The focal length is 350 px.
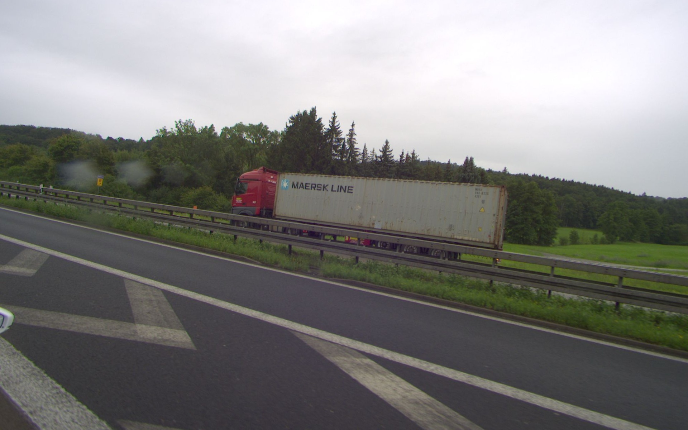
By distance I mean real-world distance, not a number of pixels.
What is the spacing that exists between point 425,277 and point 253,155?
7022 centimetres

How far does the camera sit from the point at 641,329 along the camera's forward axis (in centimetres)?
702

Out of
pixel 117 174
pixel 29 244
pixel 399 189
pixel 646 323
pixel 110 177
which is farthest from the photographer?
pixel 117 174

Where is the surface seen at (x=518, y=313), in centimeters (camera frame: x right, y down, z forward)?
(383, 190, 783)

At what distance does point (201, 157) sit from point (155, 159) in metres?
10.6

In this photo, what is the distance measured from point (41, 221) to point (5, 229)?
5.04 metres

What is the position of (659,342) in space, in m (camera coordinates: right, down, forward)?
(5.93, 2.14, 6.68)

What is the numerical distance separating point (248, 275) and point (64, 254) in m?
4.12

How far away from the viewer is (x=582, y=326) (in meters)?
7.28

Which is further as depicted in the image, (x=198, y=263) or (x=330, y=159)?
(x=330, y=159)

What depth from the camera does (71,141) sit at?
54375mm

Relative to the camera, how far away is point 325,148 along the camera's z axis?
5862 centimetres

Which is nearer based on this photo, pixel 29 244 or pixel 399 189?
pixel 29 244

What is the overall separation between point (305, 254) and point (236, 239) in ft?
9.68

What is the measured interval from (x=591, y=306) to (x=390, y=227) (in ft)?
33.4

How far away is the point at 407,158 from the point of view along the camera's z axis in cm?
6417

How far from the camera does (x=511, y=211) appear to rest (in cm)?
1479

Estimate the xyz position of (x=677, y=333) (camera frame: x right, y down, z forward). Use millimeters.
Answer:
(6399, 2009, 6817)

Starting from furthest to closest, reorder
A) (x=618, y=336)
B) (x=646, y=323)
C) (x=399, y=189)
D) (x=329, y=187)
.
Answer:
(x=329, y=187)
(x=399, y=189)
(x=646, y=323)
(x=618, y=336)

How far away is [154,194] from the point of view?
61.6m

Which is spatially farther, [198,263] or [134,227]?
[134,227]

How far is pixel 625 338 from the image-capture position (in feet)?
22.3

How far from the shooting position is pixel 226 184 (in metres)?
73.8
